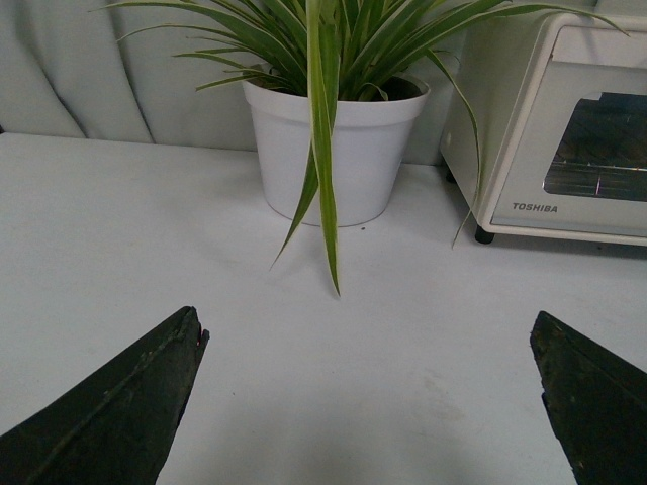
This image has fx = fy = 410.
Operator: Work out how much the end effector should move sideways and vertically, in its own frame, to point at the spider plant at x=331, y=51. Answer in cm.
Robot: You'd move 0.4 cm to the left and 4.6 cm up.
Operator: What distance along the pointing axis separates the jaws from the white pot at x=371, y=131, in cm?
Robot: About 26.4 cm.
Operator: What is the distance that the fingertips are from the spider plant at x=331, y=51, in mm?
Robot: Something like 243 mm.
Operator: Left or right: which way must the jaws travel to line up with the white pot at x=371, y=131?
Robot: Pretty sure it's right.
